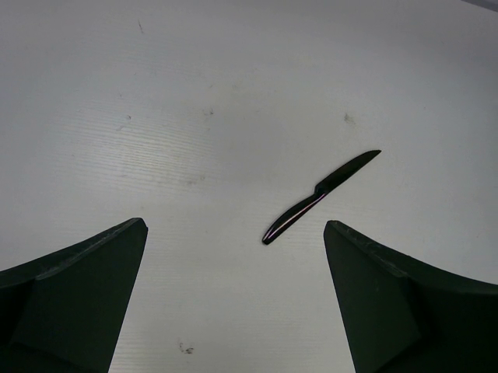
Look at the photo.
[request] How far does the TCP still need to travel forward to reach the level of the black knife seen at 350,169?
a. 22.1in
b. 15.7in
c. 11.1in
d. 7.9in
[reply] d. 7.9in
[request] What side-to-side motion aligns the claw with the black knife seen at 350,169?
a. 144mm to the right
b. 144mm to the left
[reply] a. 144mm to the right
